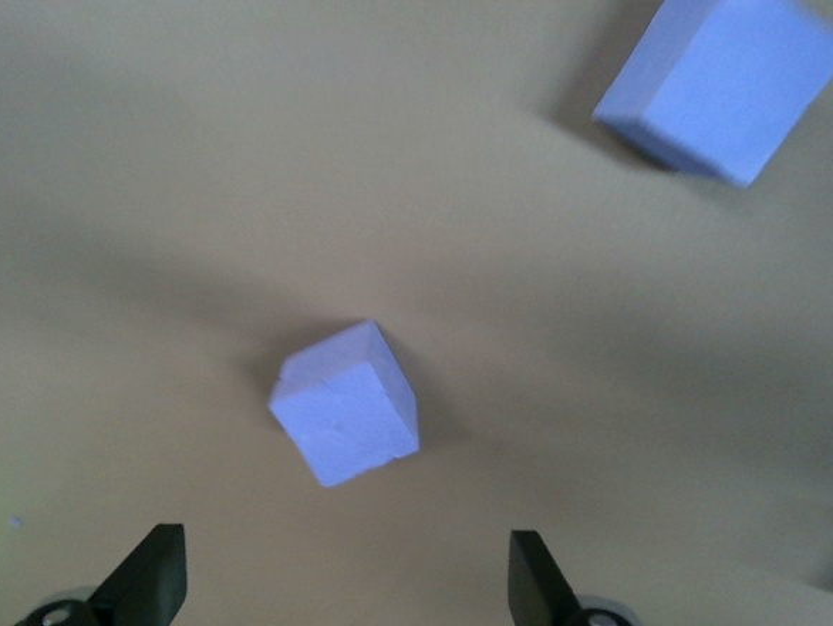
1. Which way is the mid-worktop purple block from the hand, and how far along each of the hand's axes?
a) 0.145 m to the left, then 0.162 m up, then 0.072 m forward
b) 0.145 m to the right, then 0.162 m up, then 0.072 m forward
c) 0.145 m to the left, then 0.162 m down, then 0.072 m forward
d) 0.145 m to the right, then 0.162 m down, then 0.072 m forward
b)
